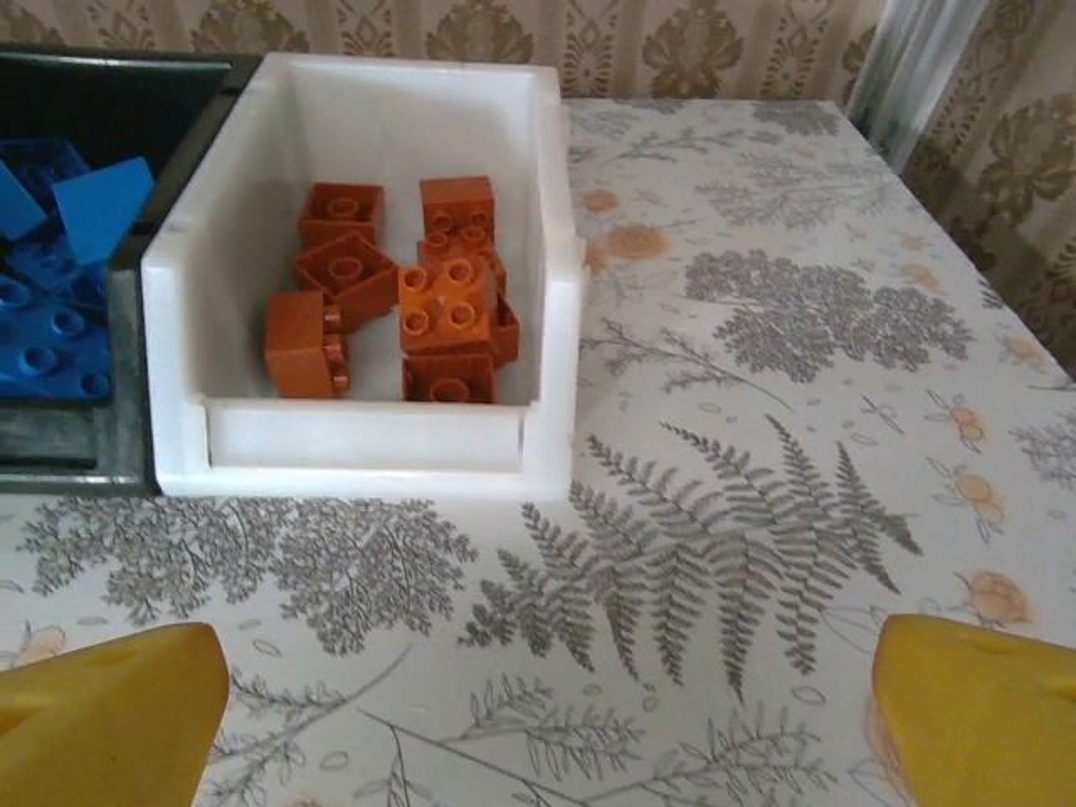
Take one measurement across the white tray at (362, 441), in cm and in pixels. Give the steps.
True size ≈ 12.2 cm
Edges: (141, 273), (585, 279)
Size in pixels = sqrt((585 - 141)^2 + (279 - 273)^2) = 444 px
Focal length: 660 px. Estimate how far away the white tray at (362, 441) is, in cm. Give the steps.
Depth = focal length * true size / size in pixels = 660 * 12.2 / 444 = 18.1 cm
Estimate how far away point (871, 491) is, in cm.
23.8
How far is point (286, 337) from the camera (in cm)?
22.4
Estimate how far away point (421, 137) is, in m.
0.286
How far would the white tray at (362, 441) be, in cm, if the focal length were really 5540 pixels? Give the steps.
Depth = focal length * true size / size in pixels = 5540 * 12.2 / 444 = 152.2 cm
